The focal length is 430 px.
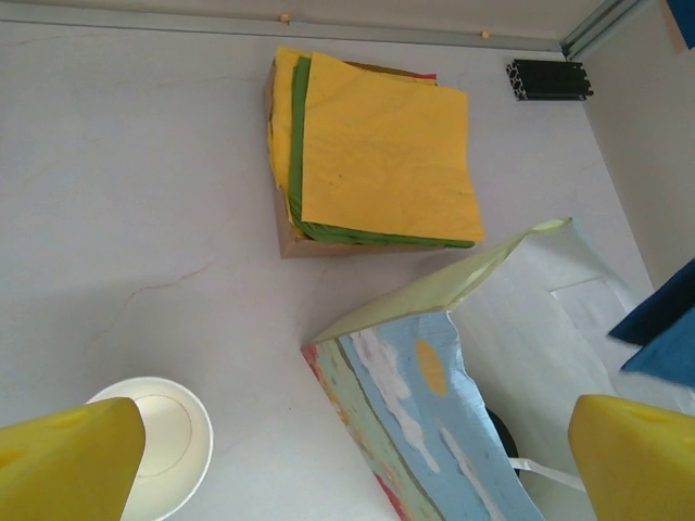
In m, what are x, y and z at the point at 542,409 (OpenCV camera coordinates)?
(0.157, 0.121, 0.342)

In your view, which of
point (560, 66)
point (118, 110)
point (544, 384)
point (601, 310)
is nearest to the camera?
point (601, 310)

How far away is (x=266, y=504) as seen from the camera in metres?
0.39

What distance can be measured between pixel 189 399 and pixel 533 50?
2.471 ft

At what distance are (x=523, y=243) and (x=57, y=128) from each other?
0.43 m

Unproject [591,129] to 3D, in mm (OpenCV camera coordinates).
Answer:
(400, -214, 696)

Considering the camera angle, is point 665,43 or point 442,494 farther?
point 665,43

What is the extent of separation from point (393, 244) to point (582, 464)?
1.148 ft

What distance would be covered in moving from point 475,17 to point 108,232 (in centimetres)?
59.6

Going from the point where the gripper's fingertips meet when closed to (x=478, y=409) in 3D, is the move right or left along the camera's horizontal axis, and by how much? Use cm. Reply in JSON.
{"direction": "right", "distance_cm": 5.7}

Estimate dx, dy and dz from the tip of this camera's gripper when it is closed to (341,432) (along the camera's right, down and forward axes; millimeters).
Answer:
(-8, 138, 333)

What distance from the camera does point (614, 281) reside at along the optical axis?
25.0 centimetres

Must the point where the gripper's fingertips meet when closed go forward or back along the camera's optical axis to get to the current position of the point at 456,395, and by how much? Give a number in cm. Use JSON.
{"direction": "forward", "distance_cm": 10.7}

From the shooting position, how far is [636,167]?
0.71 m

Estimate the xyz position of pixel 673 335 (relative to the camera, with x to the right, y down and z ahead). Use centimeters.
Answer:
(11.9, 2.8, 15.4)

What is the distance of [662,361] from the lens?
0.16 meters

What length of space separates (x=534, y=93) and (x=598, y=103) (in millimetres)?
171

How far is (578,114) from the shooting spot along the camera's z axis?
0.69 metres

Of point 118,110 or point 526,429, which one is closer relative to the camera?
point 526,429

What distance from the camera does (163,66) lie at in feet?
1.53

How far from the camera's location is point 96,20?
456 millimetres

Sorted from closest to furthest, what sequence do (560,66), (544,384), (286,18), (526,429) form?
(544,384) < (526,429) < (286,18) < (560,66)

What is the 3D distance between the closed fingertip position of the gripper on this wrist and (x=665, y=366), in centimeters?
13.5

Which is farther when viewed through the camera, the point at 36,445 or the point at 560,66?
the point at 560,66

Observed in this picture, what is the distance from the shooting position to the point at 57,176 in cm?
39.8

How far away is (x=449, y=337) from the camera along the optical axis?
197mm

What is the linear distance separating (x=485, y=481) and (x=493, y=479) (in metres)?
0.01
